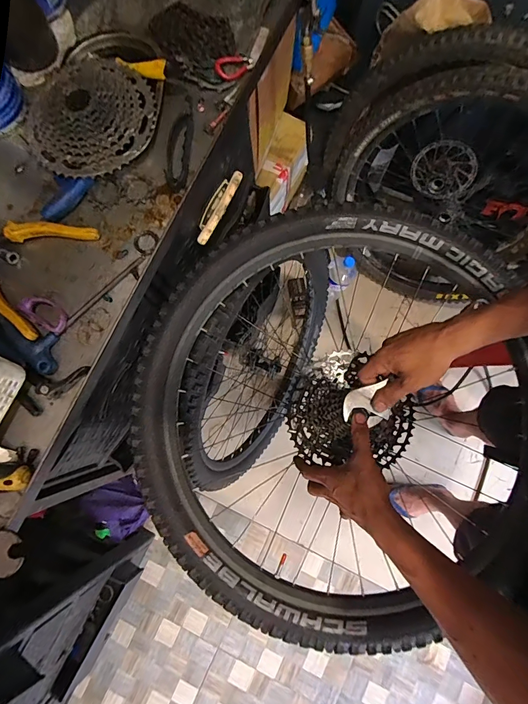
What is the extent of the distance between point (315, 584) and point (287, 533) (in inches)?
6.74

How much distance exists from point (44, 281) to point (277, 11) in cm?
52.2

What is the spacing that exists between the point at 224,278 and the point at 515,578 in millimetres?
623

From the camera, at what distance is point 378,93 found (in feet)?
3.094

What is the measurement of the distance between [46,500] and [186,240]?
452 mm

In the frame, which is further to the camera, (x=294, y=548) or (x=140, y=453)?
(x=294, y=548)

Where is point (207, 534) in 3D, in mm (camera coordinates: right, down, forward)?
(-89, 284, 567)

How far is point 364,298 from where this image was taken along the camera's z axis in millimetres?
1323

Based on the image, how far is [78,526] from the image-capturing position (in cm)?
105.3

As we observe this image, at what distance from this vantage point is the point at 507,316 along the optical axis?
391 millimetres

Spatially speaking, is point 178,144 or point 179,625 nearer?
point 178,144

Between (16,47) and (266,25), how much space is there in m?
0.361

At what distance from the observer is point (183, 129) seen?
1.635ft

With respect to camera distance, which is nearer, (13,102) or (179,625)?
(13,102)

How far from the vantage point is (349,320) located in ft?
4.291

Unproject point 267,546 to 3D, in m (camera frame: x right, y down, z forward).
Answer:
(0.011, 0.638, 1.191)

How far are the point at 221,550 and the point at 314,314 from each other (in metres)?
0.765

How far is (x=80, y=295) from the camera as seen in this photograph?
0.478m

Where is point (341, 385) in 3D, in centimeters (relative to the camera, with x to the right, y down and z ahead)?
(12.0, 5.1, 56.0)

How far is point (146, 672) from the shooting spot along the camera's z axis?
116.1 cm

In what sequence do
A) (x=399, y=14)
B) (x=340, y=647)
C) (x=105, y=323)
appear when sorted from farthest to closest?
(x=399, y=14) → (x=340, y=647) → (x=105, y=323)

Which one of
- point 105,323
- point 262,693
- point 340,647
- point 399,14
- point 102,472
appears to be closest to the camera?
point 105,323

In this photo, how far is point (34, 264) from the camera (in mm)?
496
